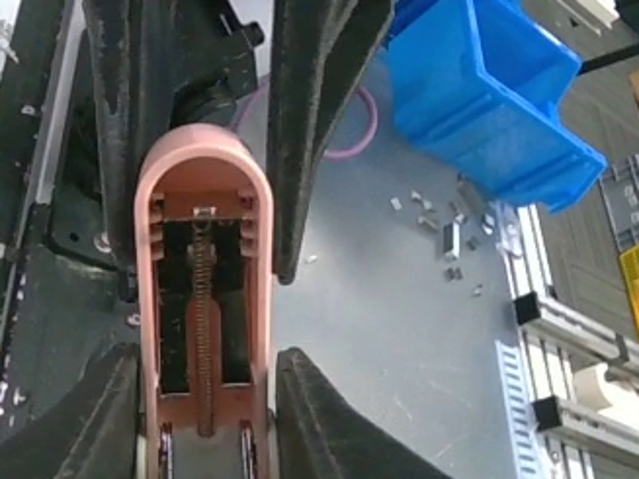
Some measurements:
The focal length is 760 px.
Say how much deeper point 430,147 sits than point 407,474.
73.0 cm.
Can you tell if point 602,141 is closer to the camera than point 383,212? Answer yes or no.
No.
Say the depth of point 387,323.
65.3 cm.
Work out which of point 104,81 and point 546,108 is closer to the camera.
Point 104,81.
How much is the distance from point 602,141 to point 383,212?
343.5 cm.
